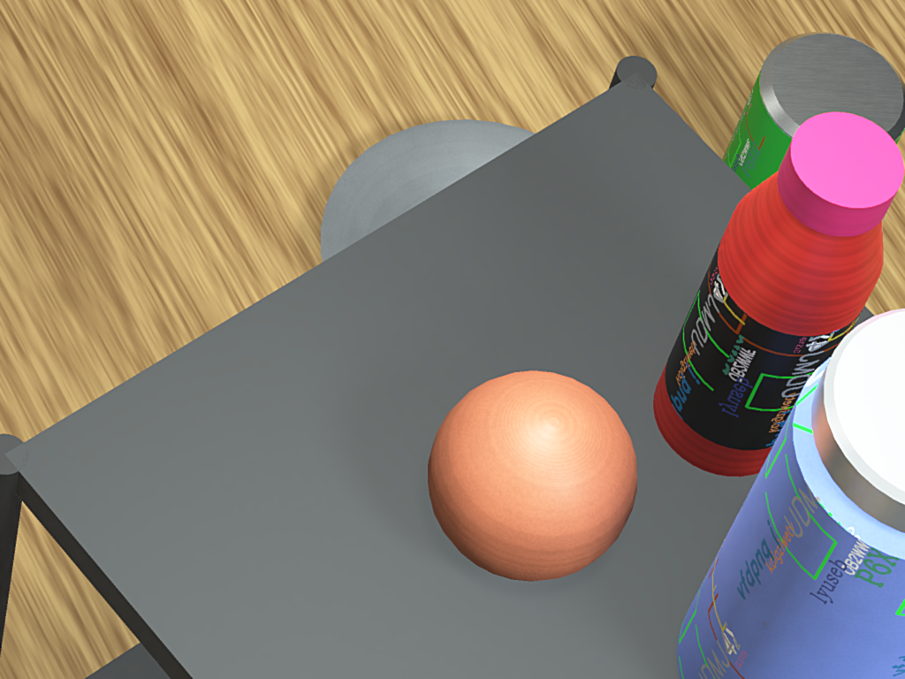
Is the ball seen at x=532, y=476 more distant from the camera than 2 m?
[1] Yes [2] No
[2] No
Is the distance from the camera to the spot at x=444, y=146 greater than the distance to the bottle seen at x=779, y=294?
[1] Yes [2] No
[1] Yes
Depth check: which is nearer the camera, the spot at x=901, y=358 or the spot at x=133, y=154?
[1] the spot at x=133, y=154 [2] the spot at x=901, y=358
[2] the spot at x=901, y=358
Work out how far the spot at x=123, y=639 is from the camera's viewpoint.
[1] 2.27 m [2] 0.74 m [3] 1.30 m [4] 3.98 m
[3] 1.30 m
